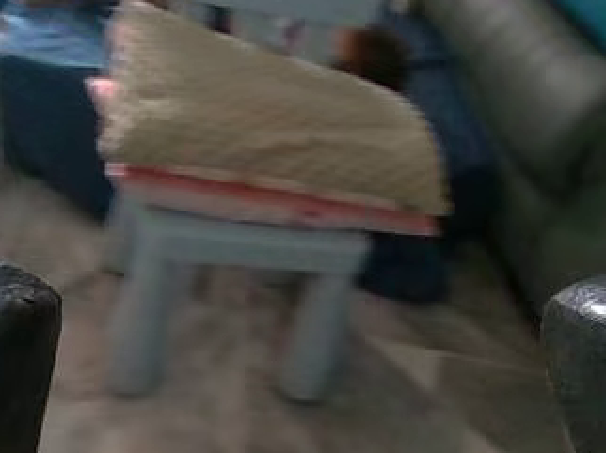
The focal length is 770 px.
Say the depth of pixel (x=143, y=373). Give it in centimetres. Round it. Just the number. 99
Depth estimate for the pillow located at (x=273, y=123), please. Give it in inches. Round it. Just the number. 35
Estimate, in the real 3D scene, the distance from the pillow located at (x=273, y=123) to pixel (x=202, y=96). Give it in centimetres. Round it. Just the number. 9
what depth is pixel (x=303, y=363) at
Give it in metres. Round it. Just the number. 1.05
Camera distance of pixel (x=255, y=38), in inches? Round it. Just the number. 41
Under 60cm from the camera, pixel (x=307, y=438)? No
